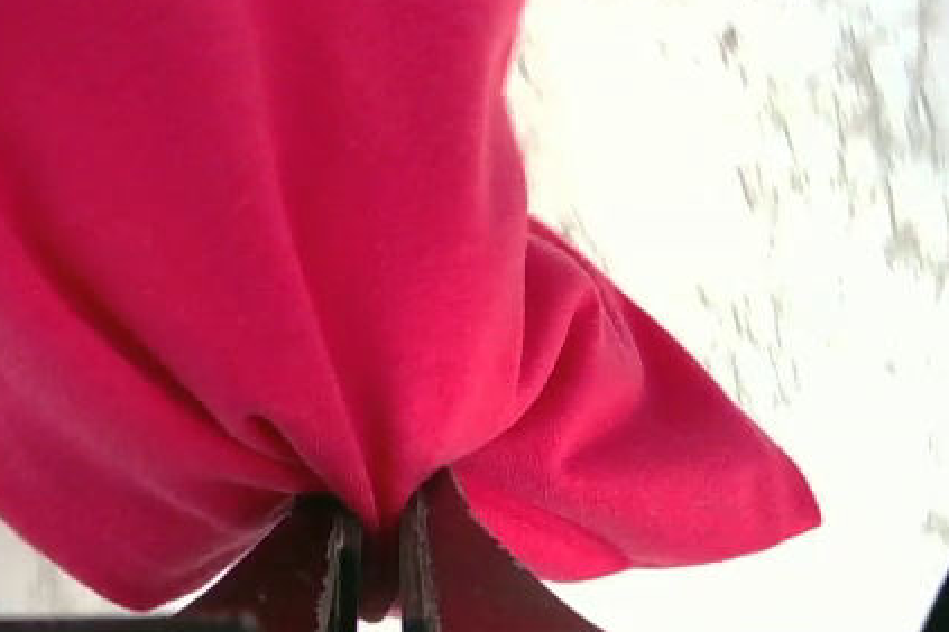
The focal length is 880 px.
**Question:** How far do the arm's fingertips sit from the red t-shirt at [203, 169]? A rough figure will do.
**Answer:** Estimated at 56 millimeters.

